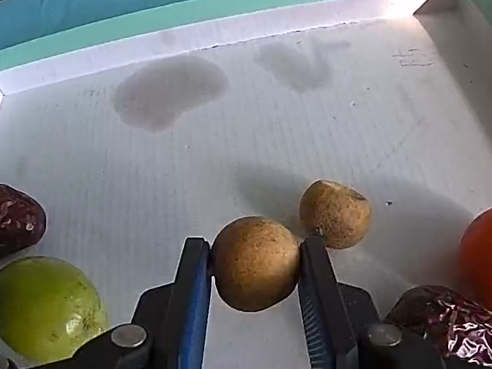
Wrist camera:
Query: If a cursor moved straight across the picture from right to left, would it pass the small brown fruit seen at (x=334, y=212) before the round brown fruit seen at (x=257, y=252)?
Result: yes
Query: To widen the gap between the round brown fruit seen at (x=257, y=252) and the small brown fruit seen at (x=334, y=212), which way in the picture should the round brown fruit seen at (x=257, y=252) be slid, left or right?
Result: left
